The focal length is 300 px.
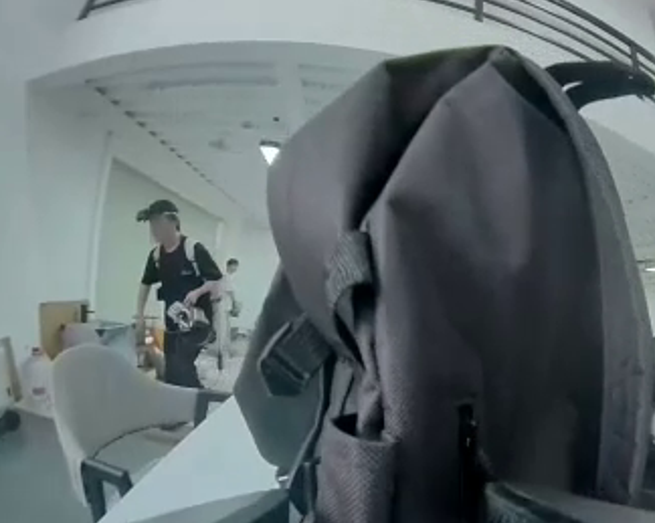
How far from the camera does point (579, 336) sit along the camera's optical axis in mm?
81

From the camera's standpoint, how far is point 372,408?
0.08 meters

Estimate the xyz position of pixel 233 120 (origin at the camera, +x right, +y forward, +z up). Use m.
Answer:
(-0.991, 3.235, 1.489)

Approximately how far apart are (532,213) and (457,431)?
0.261 ft

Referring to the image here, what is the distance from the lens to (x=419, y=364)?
0.252 feet

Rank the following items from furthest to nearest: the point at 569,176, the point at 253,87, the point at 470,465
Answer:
1. the point at 253,87
2. the point at 569,176
3. the point at 470,465

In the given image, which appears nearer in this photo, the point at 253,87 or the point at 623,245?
the point at 623,245

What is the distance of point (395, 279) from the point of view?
0.09 meters

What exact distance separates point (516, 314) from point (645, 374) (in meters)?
0.05

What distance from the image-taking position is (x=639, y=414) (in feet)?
0.19

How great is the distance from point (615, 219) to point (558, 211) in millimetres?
21

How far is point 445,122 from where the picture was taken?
0.11 m

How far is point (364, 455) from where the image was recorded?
0.210 feet

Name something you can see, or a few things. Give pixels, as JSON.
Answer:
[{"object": "backpack", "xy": [447, 416]}]

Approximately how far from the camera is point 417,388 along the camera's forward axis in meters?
0.07

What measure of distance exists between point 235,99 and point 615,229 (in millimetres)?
3295

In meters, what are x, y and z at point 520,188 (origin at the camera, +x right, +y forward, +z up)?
(0.066, 0.097, 0.029)

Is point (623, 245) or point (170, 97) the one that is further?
point (170, 97)
